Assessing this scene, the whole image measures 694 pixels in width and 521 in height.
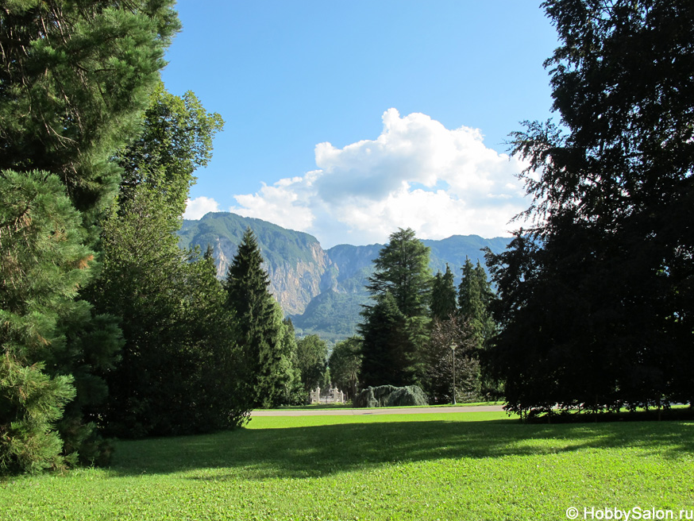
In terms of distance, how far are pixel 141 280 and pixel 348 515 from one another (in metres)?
11.8

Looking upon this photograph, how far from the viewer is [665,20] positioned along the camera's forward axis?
39.5ft

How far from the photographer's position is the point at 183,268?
15.8 m

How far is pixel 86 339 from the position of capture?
7404mm

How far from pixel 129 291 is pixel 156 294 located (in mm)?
1223

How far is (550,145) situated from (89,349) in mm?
13636

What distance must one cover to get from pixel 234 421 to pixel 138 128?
10.8 m

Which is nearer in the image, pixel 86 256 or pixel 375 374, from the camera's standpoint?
pixel 86 256

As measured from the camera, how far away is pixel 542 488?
521 cm

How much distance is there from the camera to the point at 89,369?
7734mm

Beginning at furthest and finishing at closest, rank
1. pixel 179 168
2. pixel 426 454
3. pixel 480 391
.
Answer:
pixel 480 391 > pixel 179 168 > pixel 426 454

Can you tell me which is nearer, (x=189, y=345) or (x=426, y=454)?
(x=426, y=454)

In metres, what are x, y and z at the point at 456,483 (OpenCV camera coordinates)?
(1.32, 2.69, 5.56)

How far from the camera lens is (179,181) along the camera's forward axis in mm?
21859

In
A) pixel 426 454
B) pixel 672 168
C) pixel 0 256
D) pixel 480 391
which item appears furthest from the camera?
pixel 480 391

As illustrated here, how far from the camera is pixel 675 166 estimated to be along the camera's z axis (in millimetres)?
12910

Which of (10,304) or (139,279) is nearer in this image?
(10,304)

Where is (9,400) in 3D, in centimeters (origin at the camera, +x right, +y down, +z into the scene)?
(-436, 181, 597)

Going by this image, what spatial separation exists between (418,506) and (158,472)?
4.35 meters

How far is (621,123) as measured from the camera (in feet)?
44.9

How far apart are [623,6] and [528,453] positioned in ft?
44.5

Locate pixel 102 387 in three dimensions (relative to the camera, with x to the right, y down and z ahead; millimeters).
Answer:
(-4077, 2123, 7689)

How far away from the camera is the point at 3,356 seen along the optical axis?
5.59 m
